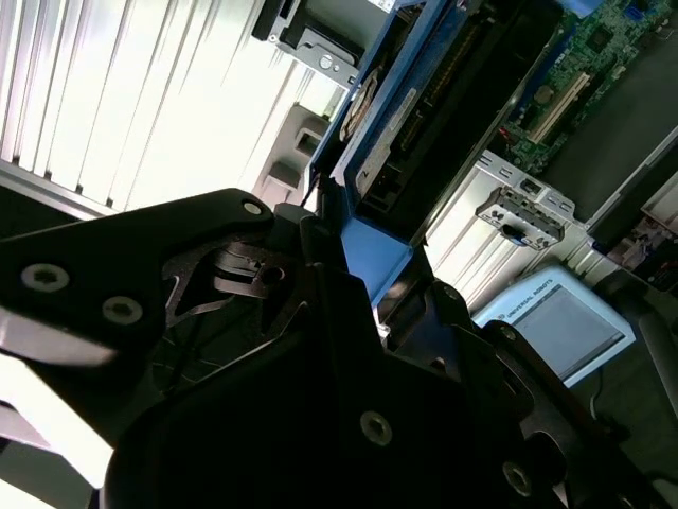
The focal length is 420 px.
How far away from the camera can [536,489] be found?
0.230 feet

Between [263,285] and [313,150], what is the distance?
1.290 feet

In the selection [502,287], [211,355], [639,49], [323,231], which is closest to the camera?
[323,231]

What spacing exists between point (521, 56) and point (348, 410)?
0.101 meters

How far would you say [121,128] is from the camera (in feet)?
1.655

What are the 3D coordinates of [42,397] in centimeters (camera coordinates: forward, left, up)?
(6.2, 4.4, -2.2)

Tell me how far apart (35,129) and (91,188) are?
0.089 m

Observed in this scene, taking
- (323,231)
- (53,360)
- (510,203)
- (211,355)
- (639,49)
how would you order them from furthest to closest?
(211,355)
(639,49)
(510,203)
(323,231)
(53,360)

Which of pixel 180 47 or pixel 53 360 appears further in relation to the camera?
pixel 180 47

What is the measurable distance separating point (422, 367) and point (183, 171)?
508mm

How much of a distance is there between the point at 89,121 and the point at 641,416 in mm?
2448

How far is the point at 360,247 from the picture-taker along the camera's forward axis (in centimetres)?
12.7

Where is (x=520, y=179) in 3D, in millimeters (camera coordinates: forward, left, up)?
(358, -157, 62)

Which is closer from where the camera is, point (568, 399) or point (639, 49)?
point (568, 399)

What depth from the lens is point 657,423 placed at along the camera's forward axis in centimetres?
198.0

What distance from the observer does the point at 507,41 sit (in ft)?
0.360

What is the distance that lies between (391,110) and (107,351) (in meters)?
0.110

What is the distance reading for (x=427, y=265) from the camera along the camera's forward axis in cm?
13.6

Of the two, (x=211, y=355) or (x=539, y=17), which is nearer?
(x=539, y=17)

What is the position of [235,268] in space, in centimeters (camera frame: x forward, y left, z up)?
(10.5, 2.5, -0.4)

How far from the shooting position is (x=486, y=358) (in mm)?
96

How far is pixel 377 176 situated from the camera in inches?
4.96

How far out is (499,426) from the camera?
3.10 inches
